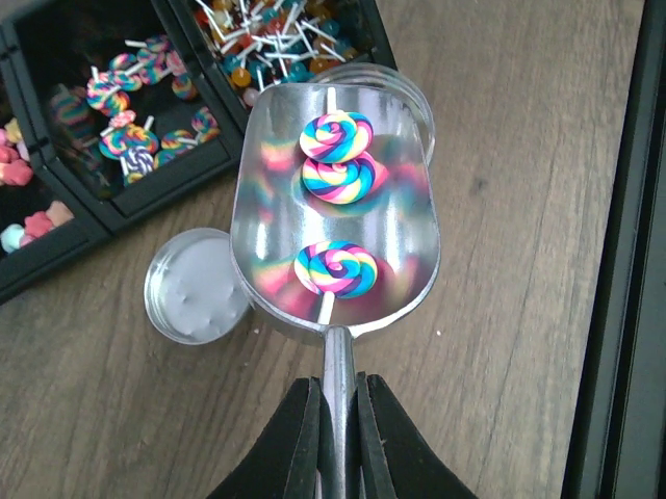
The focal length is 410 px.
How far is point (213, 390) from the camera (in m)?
0.292
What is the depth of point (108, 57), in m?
0.363
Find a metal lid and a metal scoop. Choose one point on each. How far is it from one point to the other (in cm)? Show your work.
Metal lid: pixel (195, 300), depth: about 31.0 cm
Metal scoop: pixel (281, 218), depth: about 11.5 cm
Gap across the image: about 10.3 cm
Depth gap = 31.0 - 11.5 = 19.5 cm
Total distance = sqrt(gap across the image^2 + depth gap^2) = sqrt(10.3^2 + 19.5^2) = 22.1 cm
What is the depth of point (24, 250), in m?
0.295
